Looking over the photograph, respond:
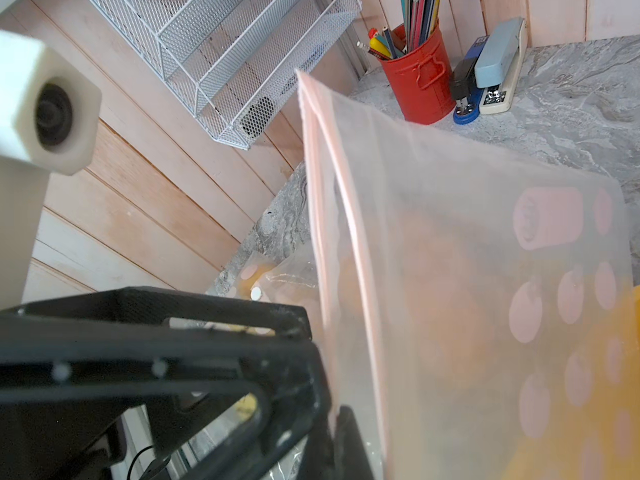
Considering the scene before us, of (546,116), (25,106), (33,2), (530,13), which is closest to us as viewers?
(25,106)

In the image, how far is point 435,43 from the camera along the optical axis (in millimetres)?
464

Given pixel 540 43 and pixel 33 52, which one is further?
pixel 540 43

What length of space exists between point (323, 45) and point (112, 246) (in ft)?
1.572

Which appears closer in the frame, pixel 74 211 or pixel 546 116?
pixel 546 116

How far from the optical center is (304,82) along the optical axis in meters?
0.095

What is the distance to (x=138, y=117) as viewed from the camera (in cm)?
55.5

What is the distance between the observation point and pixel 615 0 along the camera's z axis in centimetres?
41.4

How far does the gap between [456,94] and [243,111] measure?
1.054 feet

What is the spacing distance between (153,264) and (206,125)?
248 mm

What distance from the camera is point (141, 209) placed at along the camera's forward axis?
23.24 inches

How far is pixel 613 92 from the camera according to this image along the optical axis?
0.389 metres

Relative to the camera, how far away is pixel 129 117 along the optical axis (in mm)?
548

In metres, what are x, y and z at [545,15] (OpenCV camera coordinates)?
(0.328, -0.305, 0.475)

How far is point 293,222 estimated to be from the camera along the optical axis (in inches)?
23.78

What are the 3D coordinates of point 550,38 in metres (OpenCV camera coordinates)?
(0.349, -0.283, 0.492)

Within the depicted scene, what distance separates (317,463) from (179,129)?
0.616 m

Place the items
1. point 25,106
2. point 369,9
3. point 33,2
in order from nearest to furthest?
point 25,106, point 33,2, point 369,9

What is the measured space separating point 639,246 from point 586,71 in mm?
258

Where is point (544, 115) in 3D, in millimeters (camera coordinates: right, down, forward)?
(293, -151, 427)

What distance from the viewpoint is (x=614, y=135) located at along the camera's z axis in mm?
361

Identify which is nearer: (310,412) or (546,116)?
(310,412)

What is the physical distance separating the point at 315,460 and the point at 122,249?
610mm
